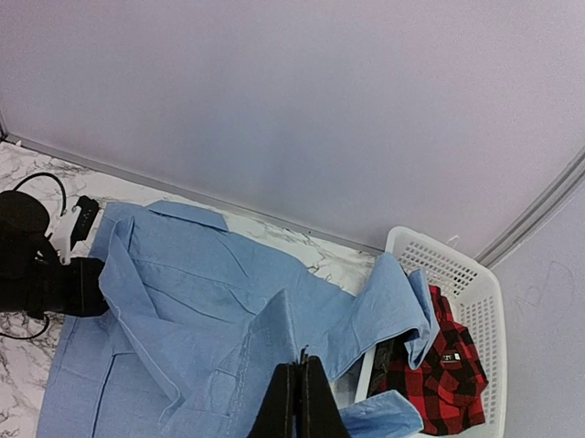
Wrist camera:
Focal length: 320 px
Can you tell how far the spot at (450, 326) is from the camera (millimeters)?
496 millimeters.
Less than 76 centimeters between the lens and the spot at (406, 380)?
Yes.
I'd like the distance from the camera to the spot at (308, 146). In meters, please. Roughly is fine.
0.49 meters.
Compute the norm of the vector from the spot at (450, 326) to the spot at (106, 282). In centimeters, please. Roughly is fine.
55 centimeters.
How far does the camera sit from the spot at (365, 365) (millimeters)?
352 millimeters.
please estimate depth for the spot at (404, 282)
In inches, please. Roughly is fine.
16 inches.
